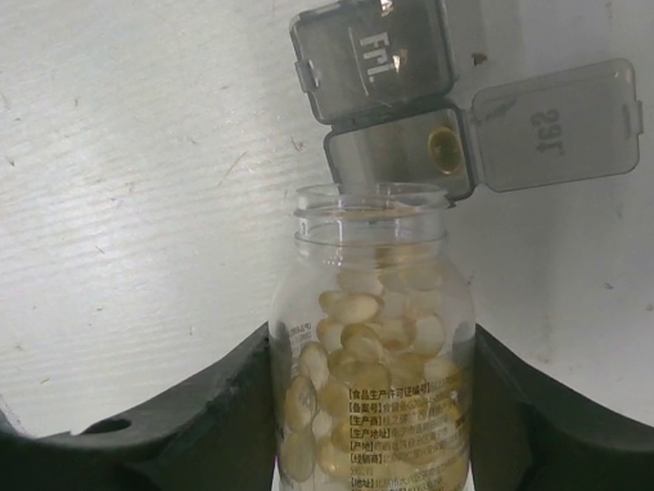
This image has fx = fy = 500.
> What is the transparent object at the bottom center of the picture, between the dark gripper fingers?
It is a clear jar with printed text on it.
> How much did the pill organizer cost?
Can't tell from the photo.
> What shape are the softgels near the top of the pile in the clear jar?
They are oval, with smooth rounded ends.
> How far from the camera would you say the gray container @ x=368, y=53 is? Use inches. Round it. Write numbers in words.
five inches
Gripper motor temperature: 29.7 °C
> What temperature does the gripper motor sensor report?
The gripper motor sensor reports 29.7 °C.
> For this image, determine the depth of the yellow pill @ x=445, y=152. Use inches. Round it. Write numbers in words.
five inches
